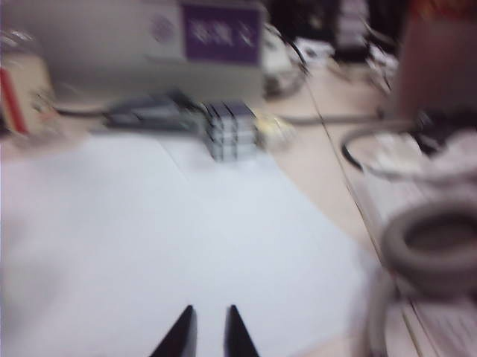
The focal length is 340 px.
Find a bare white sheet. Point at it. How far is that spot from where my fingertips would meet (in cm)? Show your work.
Where the fingertips would meet: pixel (211, 309), depth: about 9.6 cm
Bare white sheet: pixel (149, 245), depth: about 31.2 cm
Ahead = object depth - fingertip depth = 31.2 - 9.6 = 21.6 cm
Right of the fingertips: about -7.7 cm
Down from the fingertips: about 2.6 cm
Total distance = sqrt(ahead^2 + right^2 + down^2) = sqrt(21.6^2 + (-7.7)^2 + 2.6^2) = 23.1 cm
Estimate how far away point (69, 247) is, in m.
0.31
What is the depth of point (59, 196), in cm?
36.8
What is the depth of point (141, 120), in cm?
51.0
